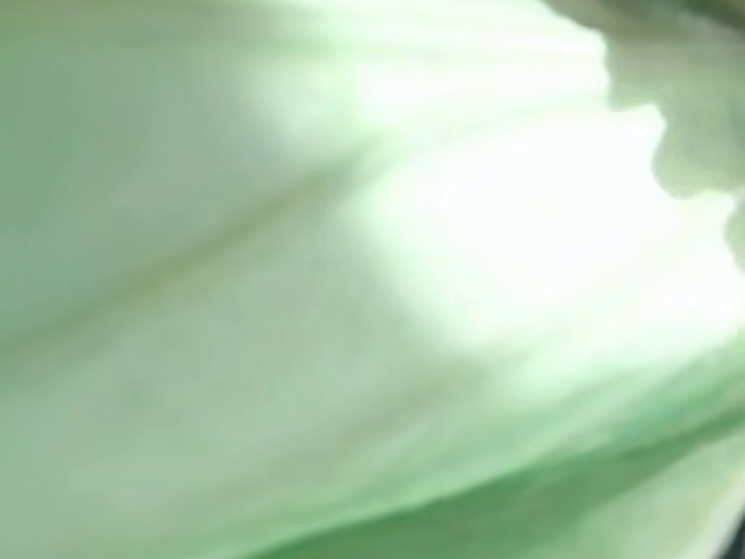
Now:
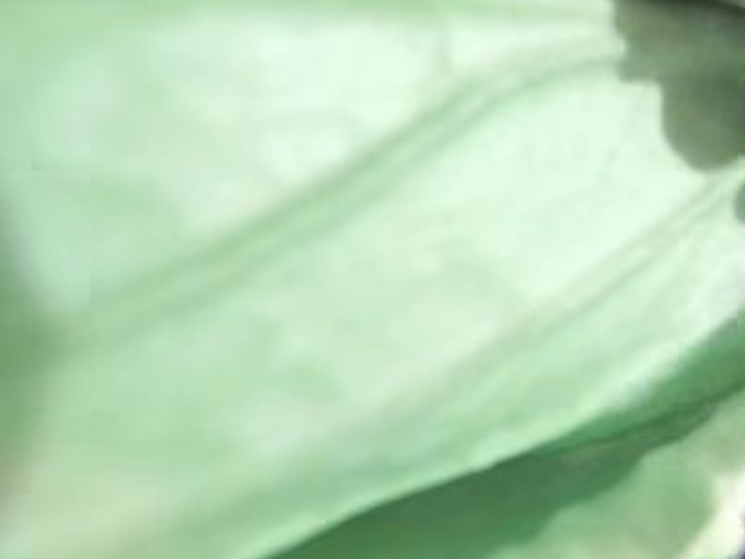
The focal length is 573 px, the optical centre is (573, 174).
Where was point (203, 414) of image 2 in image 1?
out of view
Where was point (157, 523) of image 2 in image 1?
out of view
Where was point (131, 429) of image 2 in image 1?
out of view
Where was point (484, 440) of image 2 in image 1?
moved
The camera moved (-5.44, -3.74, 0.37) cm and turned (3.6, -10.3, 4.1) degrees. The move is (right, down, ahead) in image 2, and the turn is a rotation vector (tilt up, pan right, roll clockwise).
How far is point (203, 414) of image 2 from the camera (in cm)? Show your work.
Match in image 1: out of view, so can't triangulate
Depth by eye ≈ 5.8 cm
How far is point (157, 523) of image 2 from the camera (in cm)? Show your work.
Match in image 1: out of view, so can't triangulate
Depth by eye ≈ 5.6 cm
